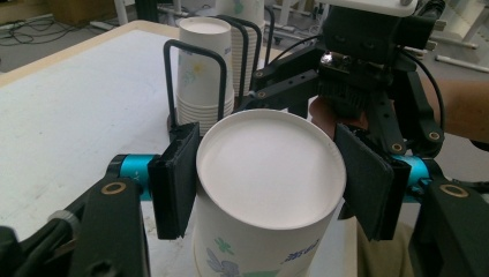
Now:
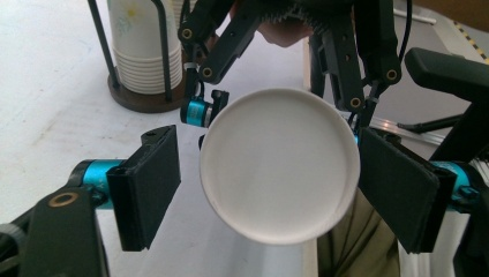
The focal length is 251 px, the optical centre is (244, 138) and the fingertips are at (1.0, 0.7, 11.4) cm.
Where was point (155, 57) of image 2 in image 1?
[211, 105]
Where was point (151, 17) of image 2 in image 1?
[213, 73]
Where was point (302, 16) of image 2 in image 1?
[347, 93]
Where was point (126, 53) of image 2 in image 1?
[187, 100]
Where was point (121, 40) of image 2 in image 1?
[185, 90]
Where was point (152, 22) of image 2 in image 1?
[214, 76]
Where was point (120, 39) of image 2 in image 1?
[184, 89]
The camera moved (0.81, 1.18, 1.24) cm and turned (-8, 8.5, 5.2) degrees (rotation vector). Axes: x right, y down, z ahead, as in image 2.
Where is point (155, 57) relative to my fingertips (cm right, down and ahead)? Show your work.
Match in image 1: (211, 105)
Lens distortion: small
With the camera's turn undone = (211, 105) rotated by (8, -8.5, -5.2) degrees = (166, 72)
Disparity in y = 72 - 57 = 15 px
Pixels from centre = 72 - 138 = -66 px
Depth = (focal length × move down - pixels from centre × move ahead) / disparity = (251 × 1.18 - (-66) × 1.24) / 15 = (296.18 - (-81.84)) / 15 = 378.02 / 15 = 25.2 cm
Right of the camera = (x - centre x) × depth / focal length = (155 - 244) × 25.2 / 251 = -8.9 cm
Down from the camera = (y - centre y) × depth / focal length = (57 - 138) × 25.2 / 251 = -8.1 cm
From the fingertips = (right, down, depth) - fingertips = (-8.9, -8.1, 25.2) - (1.0, 0.7, 11.4) = (-9.9, -8.8, 13.8) cm
Between the fingers? no
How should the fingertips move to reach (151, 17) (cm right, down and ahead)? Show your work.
Match in image 1: (213, 73)
Lens distortion: small
With the camera's turn undone = (213, 73) rotated by (8, -8.5, -5.2) degrees = (164, 36)
Disparity in y = 36 - 17 = 19 px
Pixels from centre = 36 - 138 = -102 px
Depth = (focal length × move down - pixels from centre × move ahead) / disparity = (251 × 1.18 - (-102) × 1.24) / 19 = (296.18 - (-126.48)) / 19 = 422.66 / 19 = 22.2 cm
Right of the camera = (x - centre x) × depth / focal length = (151 - 244) × 22.2 / 251 = -8.2 cm
Down from the camera = (y - centre y) × depth / focal length = (17 - 138) × 22.2 / 251 = -10.7 cm
From the fingertips = (right, down, depth) - fingertips = (-8.2, -10.7, 22.2) - (1.0, 0.7, 11.4) = (-9.2, -11.4, 10.8) cm
Between the fingers? no
